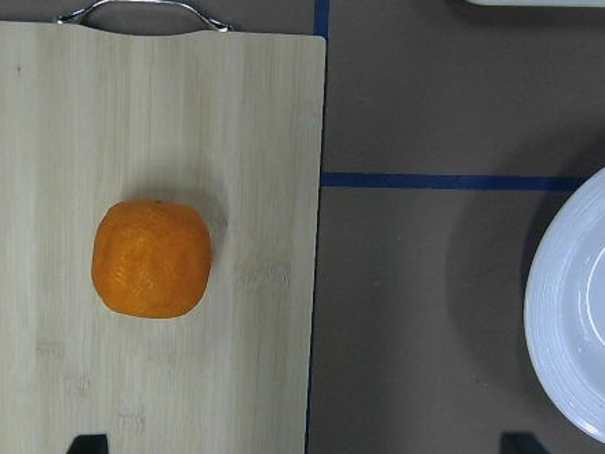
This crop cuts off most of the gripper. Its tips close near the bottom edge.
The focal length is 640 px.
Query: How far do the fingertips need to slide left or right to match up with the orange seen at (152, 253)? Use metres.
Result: Left by 0.070 metres.
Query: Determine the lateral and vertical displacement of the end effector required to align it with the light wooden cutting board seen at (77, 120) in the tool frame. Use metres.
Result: Left by 0.128 metres, then up by 0.093 metres.
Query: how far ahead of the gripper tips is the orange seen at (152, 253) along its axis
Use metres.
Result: 0.212 metres.
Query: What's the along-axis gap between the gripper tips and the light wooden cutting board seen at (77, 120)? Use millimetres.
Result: 276 millimetres.
